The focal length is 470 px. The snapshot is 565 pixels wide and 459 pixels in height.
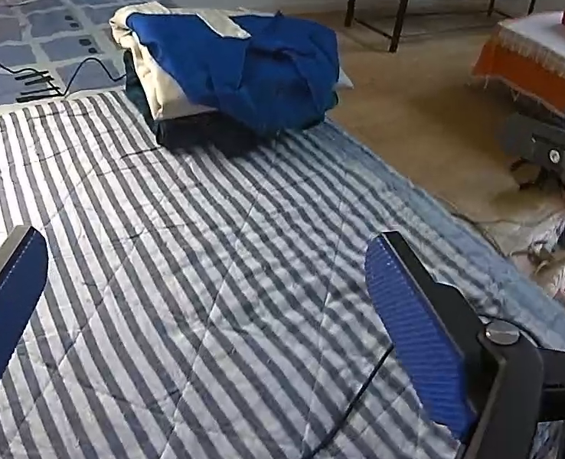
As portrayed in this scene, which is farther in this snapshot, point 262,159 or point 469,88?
point 469,88

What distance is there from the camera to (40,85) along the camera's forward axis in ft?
2.498

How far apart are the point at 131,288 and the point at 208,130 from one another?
32.2 centimetres

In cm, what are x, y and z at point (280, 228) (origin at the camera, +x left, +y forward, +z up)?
(0.2, 58.6, 0.1)

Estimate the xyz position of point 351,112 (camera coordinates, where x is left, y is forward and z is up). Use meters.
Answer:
(-0.225, 1.478, 0.368)

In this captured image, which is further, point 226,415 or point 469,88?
point 469,88

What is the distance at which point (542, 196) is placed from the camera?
1312 millimetres

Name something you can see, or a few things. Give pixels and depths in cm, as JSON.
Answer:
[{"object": "striped quilt", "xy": [124, 239], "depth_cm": 52.5}]

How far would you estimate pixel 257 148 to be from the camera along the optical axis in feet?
2.303

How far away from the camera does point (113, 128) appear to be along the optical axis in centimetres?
67.7

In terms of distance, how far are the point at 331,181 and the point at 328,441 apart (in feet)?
1.247

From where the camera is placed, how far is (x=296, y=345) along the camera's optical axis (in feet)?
1.534

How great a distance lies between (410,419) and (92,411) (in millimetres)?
286

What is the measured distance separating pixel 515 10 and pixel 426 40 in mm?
1548

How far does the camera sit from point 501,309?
0.545 meters

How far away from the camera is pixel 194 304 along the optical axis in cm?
48.1

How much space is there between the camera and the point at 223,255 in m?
0.534

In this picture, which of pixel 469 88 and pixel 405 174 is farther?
pixel 469 88
